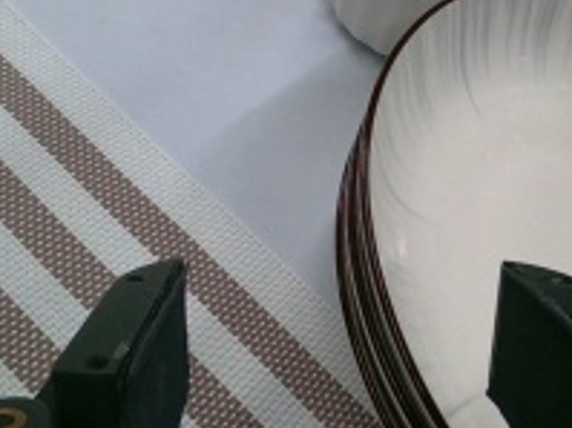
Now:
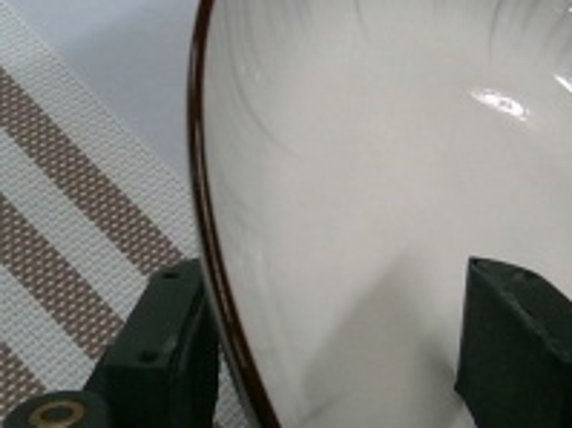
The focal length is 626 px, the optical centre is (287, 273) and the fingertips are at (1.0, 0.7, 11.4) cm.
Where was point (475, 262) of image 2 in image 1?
[509, 266]
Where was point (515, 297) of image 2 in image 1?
[558, 302]
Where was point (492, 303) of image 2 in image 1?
[532, 308]
